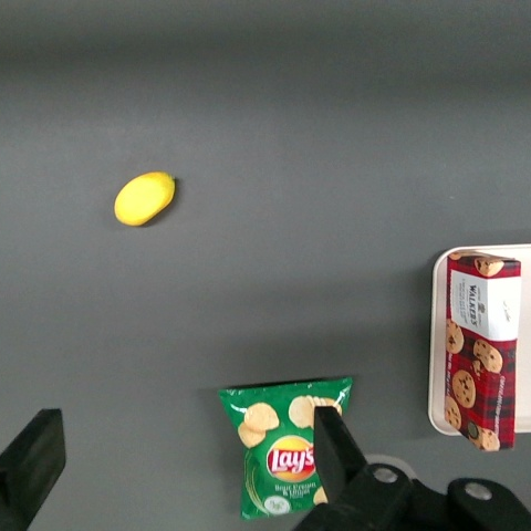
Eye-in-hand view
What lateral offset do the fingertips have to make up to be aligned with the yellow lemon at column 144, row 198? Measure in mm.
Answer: left by 73 mm
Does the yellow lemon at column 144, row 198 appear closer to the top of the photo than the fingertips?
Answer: yes
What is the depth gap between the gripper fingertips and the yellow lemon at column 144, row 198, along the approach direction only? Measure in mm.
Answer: around 372 mm
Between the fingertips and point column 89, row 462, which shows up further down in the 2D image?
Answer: point column 89, row 462
